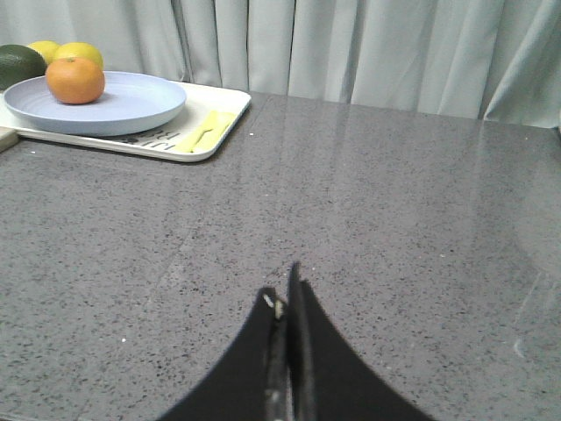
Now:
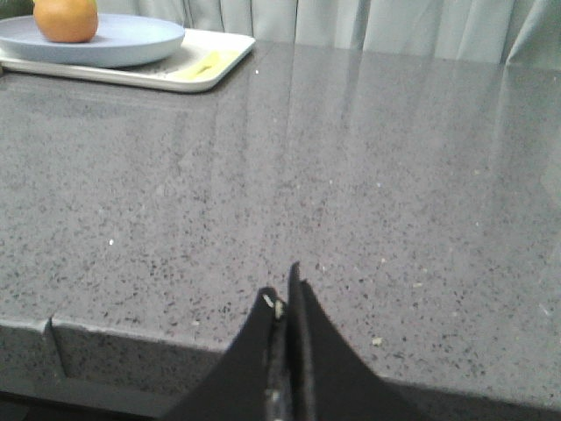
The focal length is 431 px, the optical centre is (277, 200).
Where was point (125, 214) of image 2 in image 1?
[134, 309]
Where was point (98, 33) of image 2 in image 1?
[105, 92]
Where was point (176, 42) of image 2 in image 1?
[179, 107]
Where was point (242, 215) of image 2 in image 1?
[235, 308]
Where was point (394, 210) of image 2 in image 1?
[366, 300]
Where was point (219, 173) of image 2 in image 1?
[215, 259]
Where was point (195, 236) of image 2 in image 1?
[194, 333]
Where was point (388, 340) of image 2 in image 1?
out of view
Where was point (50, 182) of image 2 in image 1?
[68, 274]
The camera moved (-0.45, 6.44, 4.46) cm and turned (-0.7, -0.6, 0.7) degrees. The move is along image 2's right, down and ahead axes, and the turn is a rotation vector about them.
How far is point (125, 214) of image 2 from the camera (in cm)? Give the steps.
In image 1: (134, 309)
Lens distortion: small
Corrected for the turn = (134, 309) rotated by (0.7, 0.6, -0.7) degrees = (141, 305)
Shift in y = 305 − 214 = 91 px
Pixels from centre = 305 − 200 = 105 px
Depth = (focal length × move down − pixels from centre × move ahead) / shift = (431 × 6.44 − 105 × 4.46) / 91 = (2775.64 − 468.3) / 91 = 2307.34 / 91 = 25.4 cm
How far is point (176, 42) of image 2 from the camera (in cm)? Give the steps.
In image 1: (179, 107)
Lens distortion: small
Corrected for the turn = (179, 107) rotated by (0.7, 0.6, -0.7) degrees = (182, 103)
Shift in y = 103 − 42 = 61 px
Pixels from centre = 103 − 200 = -97 px
Depth = (focal length × move down − pixels from centre × move ahead) / shift = (431 × 6.44 − (-97) × 4.46) / 61 = (2775.64 − (-432.62)) / 61 = 3208.26 / 61 = 52.6 cm
